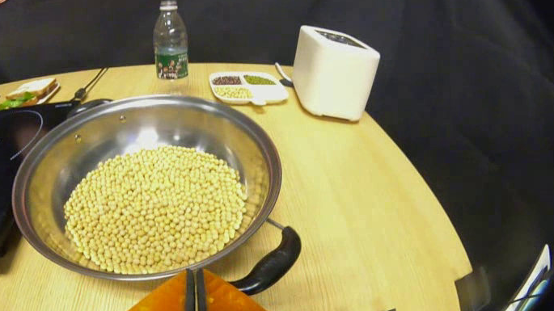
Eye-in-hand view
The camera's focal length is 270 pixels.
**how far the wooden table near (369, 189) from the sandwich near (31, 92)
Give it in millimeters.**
~671 millimeters

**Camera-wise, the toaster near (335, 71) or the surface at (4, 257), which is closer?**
the surface at (4, 257)

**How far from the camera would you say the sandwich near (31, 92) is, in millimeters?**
~349 millimeters

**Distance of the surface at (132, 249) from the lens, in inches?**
~7.7 inches

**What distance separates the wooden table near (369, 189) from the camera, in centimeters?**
~34.6 centimeters

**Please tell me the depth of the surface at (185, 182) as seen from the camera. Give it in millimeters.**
~272 millimeters

